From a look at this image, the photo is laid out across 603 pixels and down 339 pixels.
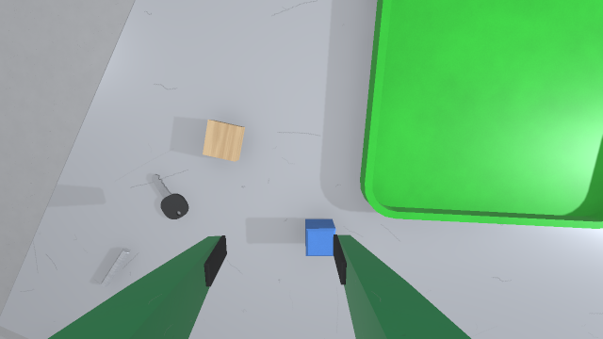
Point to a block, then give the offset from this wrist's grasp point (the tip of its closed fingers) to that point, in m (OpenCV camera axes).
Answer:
(319, 237), offset (0.026, 0.012, 0.055)

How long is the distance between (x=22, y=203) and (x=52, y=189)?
16.7 cm

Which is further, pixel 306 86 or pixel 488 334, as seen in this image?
pixel 488 334

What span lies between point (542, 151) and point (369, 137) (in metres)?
0.147

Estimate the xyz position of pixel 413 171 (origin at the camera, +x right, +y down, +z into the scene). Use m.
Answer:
(0.092, 0.002, 0.204)

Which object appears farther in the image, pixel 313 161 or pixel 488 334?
pixel 488 334

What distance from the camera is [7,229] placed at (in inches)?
46.37

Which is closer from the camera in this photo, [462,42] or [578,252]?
[462,42]

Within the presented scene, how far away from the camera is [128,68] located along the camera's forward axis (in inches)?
7.55

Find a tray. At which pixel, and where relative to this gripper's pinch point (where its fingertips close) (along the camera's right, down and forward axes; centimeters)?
(486,112), offset (15.9, -8.7, 6.0)

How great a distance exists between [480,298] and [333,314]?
0.451 ft

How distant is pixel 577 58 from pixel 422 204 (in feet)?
0.526

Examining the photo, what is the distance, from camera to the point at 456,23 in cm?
18.5

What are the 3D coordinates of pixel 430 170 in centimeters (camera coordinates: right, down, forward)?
(10.6, 0.1, 20.4)

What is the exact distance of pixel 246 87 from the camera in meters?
0.195

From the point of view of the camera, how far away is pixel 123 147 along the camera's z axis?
0.663 ft

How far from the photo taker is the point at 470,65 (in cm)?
19.0

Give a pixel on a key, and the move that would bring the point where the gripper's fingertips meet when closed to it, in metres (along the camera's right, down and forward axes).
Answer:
(171, 201), offset (-0.098, -0.015, 0.071)

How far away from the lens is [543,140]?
0.658 feet

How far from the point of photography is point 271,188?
0.685ft
